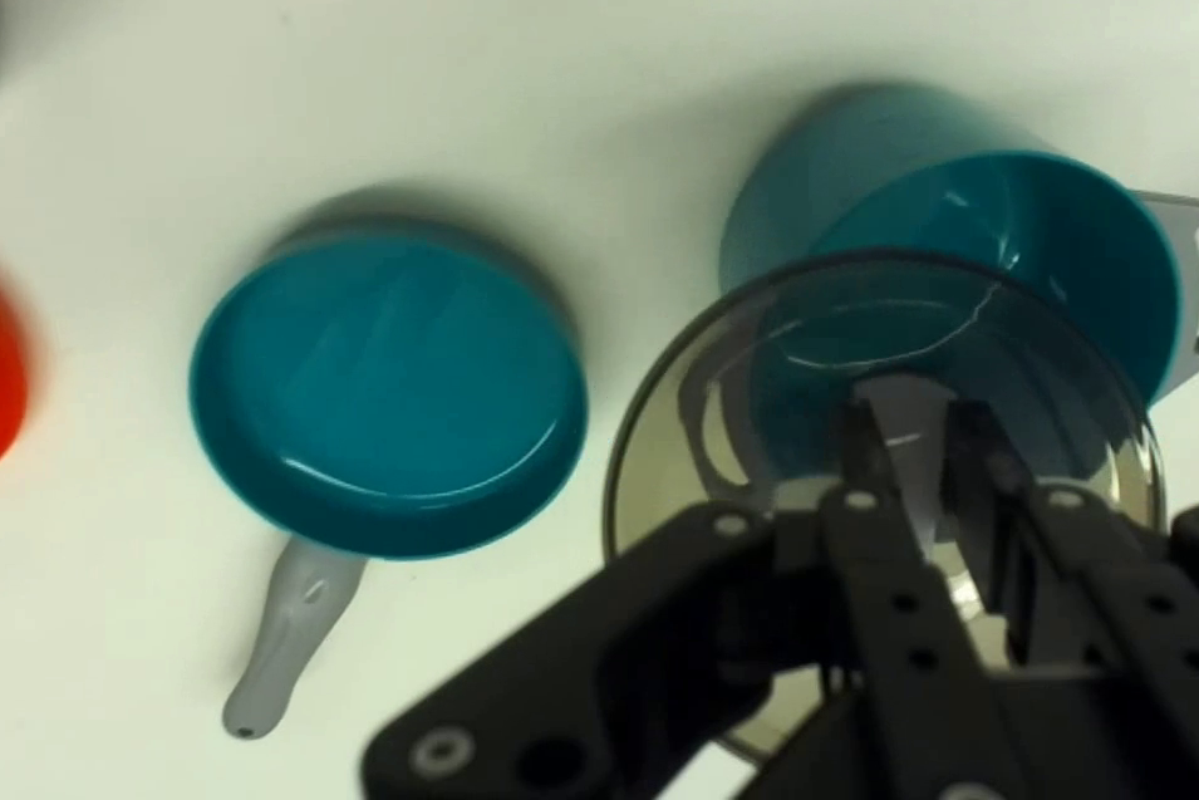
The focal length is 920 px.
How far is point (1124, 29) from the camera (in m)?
0.280
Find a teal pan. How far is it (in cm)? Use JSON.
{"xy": [389, 387], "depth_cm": 29.5}
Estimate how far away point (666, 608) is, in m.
0.104
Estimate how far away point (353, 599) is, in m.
0.342
